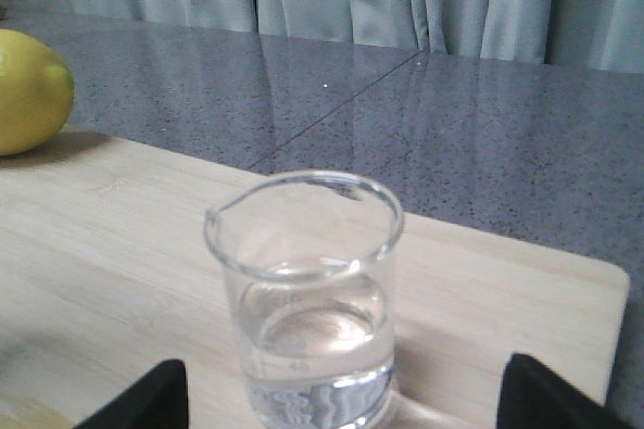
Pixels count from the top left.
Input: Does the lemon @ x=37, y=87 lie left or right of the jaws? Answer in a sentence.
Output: To bring the tool in line with the lemon @ x=37, y=87, nudge it left.
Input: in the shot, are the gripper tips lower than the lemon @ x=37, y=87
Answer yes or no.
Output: Yes.
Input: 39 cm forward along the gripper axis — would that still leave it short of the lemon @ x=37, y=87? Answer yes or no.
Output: no
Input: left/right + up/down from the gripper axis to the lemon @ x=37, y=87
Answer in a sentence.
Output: The sideways and vertical offset from the gripper's axis to the lemon @ x=37, y=87 is 16.0 cm to the left and 5.2 cm up.
